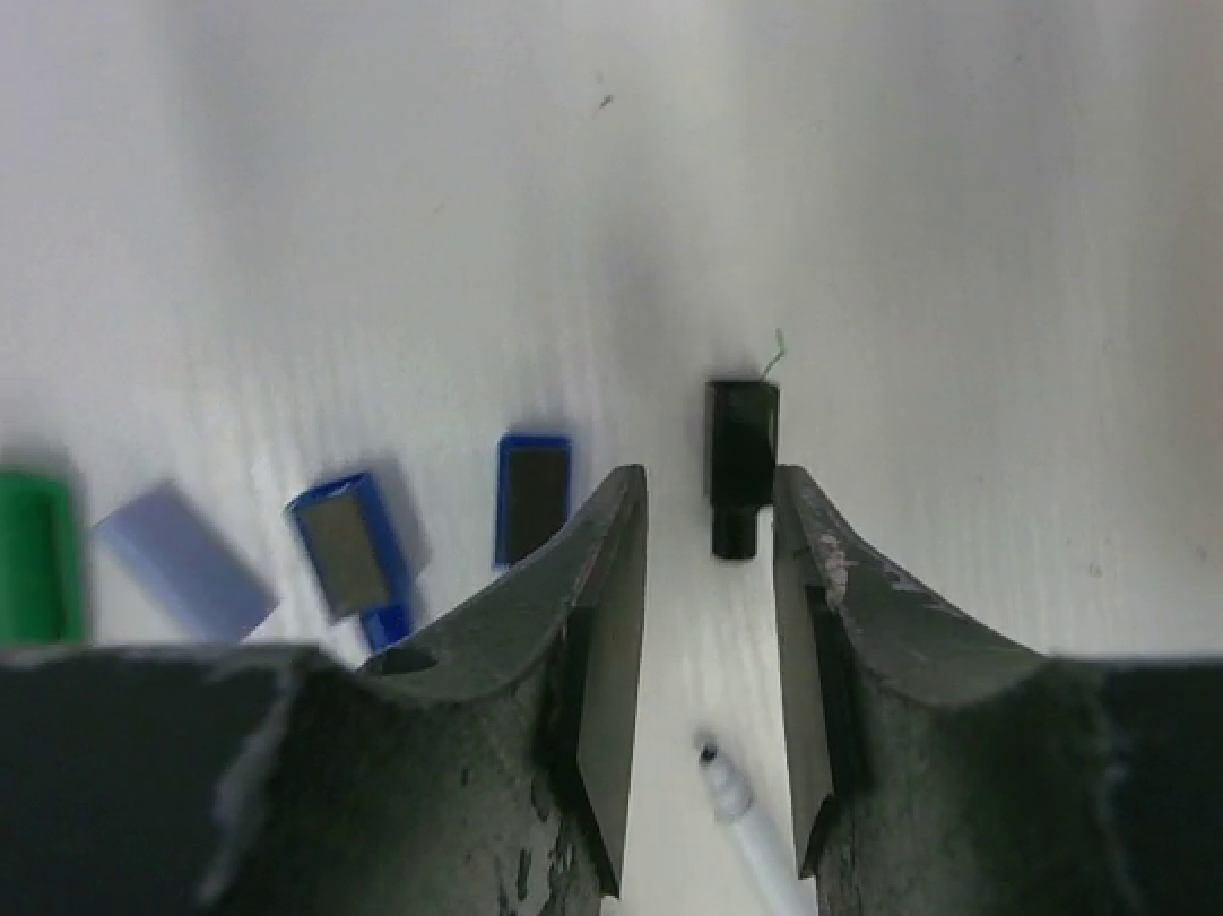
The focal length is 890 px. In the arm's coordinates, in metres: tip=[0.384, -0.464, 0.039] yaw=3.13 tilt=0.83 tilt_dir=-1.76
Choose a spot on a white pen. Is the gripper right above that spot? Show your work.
White pen: pixel (744, 819)
Going straight down, the gripper lands at: (689, 466)
Error right in the image ≈ 0.011 m
Error up in the image ≈ -0.072 m
Image right, in the arm's axes = (cos(yaw), sin(yaw)) = (cos(3.13), sin(3.13)) = (-1.000, 0.012)
Image up, in the arm's axes = (-sin(yaw), cos(yaw)) = (-0.012, -1.000)
Move = error right × image right + error up × image up = 0.011 × (-1.000, 0.012) + (-0.072) × (-0.012, -1.000) = (-0.010, 0.072) m
New position = tip + move = (0.384, -0.464) + (-0.010, 0.072) = (0.374, -0.392) m
Length of the move = √((-0.010)² + 0.072²) = 0.073 m
Lined up (within 0.02 m)? 0.073 ≥ 0.02, so no
